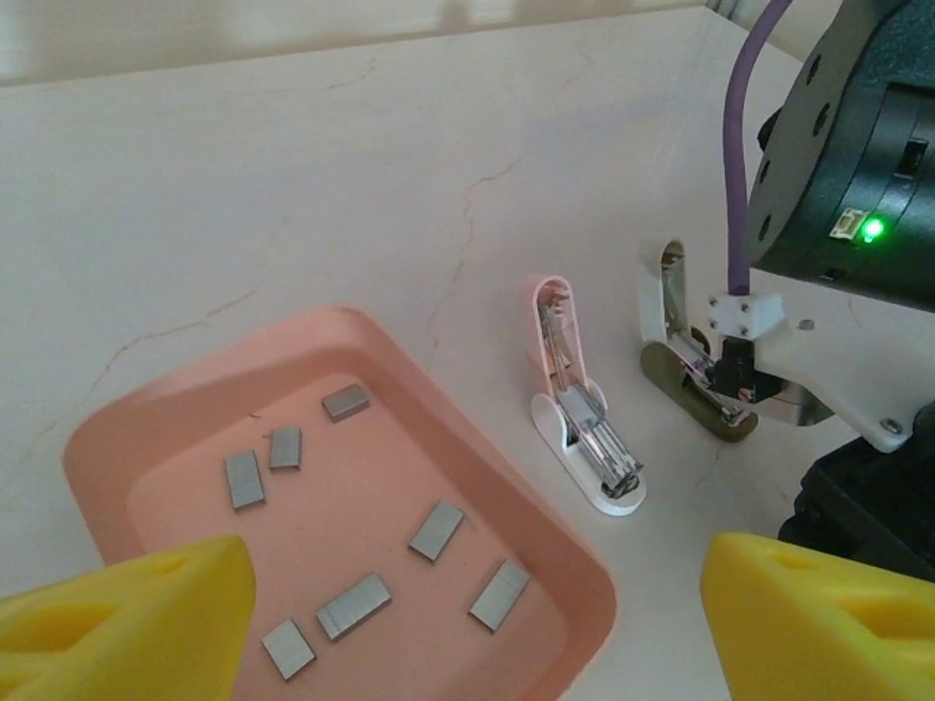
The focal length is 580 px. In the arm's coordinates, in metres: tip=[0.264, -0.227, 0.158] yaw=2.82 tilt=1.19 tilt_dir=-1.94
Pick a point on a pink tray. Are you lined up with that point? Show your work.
Pink tray: pixel (481, 468)
Where the gripper would land if lowered vertically: below the picture
Gap right in the picture ≈ 0.017 m
Gap up in the picture ≈ 0.085 m
Picture right, in the arm's axes = (cos(yaw), sin(yaw)) = (cos(2.82), sin(2.82)) = (-0.949, 0.316)
Picture up, in the arm's axes = (-sin(yaw), cos(yaw)) = (-0.316, -0.949)
Move = gap right × picture right + gap up × picture up = 0.017 × (-0.949, 0.316) + 0.085 × (-0.316, -0.949) = (-0.043, -0.075) m
Target = tip + move = (0.264, -0.227) + (-0.043, -0.075) = (0.221, -0.302) m
Length of the move = √((-0.043)² + (-0.075)²) = 0.086 m
Lined up (within 0.02 m)? 0.086 ≥ 0.02, so no
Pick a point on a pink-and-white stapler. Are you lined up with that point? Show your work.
Pink-and-white stapler: pixel (582, 424)
Where the gripper would land if lowered vertically: below the picture
Gap right in the picture ≈ 0.065 m
Gap up in the picture ≈ 0.114 m
Picture right, in the arm's axes = (cos(yaw), sin(yaw)) = (cos(2.82), sin(2.82)) = (-0.949, 0.316)
Picture up, in the arm's axes = (-sin(yaw), cos(yaw)) = (-0.316, -0.949)
Move = gap right × picture right + gap up × picture up = 0.065 × (-0.949, 0.316) + 0.114 × (-0.316, -0.949) = (-0.098, -0.088) m
Target = tip + move = (0.264, -0.227) + (-0.098, -0.088) = (0.166, -0.315) m
Length of the move = √((-0.098)² + (-0.088)²) = 0.132 m
Lined up (within 0.02 m)? 0.132 ≥ 0.02, so no
